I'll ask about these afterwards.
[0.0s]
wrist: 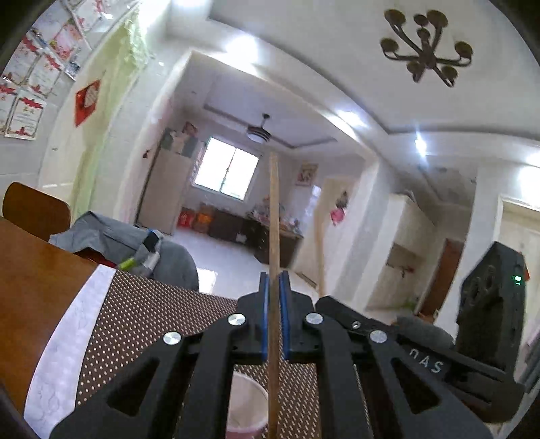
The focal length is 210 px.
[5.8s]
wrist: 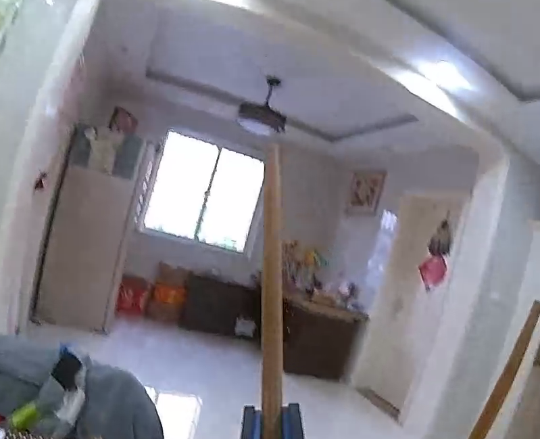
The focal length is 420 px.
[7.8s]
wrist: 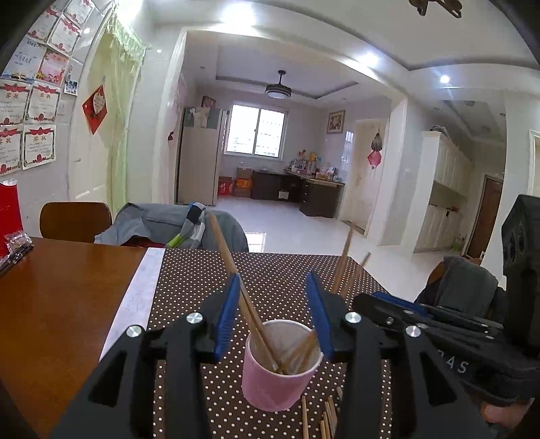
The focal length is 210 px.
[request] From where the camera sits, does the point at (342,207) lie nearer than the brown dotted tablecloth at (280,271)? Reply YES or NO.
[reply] NO
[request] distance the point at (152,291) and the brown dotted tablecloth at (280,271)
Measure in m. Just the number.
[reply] 0.32
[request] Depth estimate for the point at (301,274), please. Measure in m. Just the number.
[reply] 0.53
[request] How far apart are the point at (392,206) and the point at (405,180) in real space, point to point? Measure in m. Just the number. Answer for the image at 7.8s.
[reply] 0.47
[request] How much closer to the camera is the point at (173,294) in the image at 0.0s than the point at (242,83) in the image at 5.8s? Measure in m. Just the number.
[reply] 3.64
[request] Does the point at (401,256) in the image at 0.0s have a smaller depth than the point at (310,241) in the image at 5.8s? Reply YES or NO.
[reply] YES
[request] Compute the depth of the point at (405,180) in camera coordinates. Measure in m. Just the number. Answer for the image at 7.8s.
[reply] 2.67
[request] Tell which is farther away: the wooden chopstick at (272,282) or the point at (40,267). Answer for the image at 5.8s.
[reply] point at (40,267)
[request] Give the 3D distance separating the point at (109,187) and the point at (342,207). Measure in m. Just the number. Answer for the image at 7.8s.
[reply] 3.76
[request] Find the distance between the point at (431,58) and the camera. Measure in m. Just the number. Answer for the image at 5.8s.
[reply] 2.43
